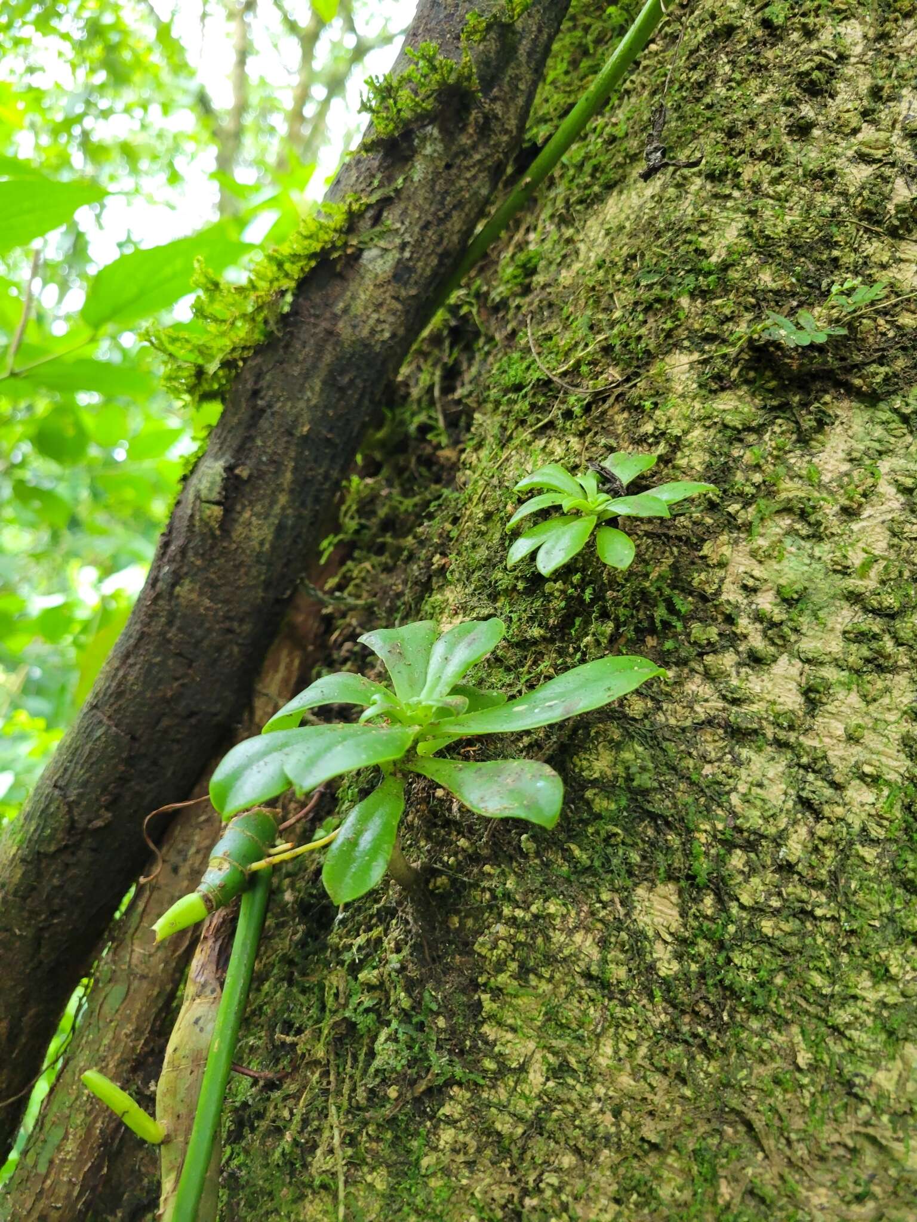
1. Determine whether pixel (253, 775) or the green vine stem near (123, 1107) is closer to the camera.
pixel (253, 775)
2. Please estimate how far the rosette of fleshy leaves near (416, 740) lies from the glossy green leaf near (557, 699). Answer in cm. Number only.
5.2
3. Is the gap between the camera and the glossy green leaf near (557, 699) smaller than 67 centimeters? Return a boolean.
true
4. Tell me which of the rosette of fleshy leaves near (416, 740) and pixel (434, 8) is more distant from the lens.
pixel (434, 8)
